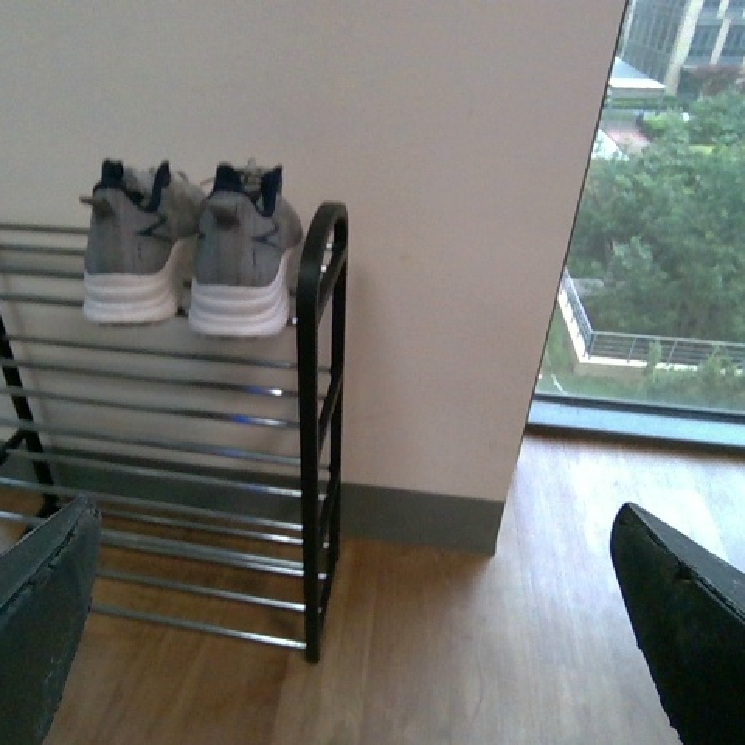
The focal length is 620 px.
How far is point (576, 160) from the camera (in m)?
0.593
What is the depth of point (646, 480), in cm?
110.1
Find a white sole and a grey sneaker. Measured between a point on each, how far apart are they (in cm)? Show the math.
White sole: pixel (117, 298), depth ≈ 55.8 cm
Grey sneaker: pixel (145, 210), depth ≈ 54.4 cm
Offset in the image plane ≈ 8.2 cm
Depth offset = 55.8 - 54.4 = 1.4 cm
Distance = sqrt(offset in the image plane^2 + depth offset^2) = sqrt(8.2^2 + 1.4^2) = 8.3 cm
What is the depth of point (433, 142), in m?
0.600
